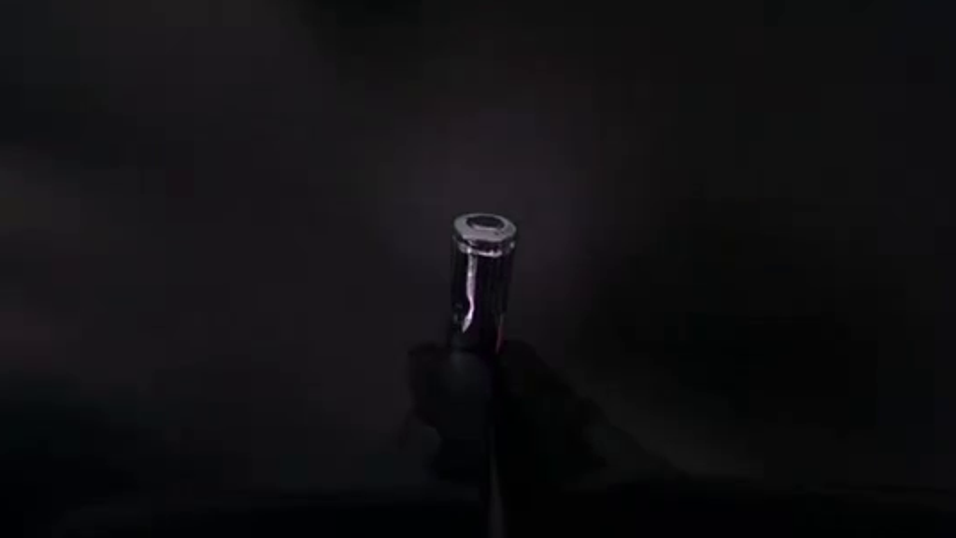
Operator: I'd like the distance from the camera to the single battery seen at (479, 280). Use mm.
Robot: 93 mm
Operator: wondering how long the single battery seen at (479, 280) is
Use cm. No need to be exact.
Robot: 2 cm
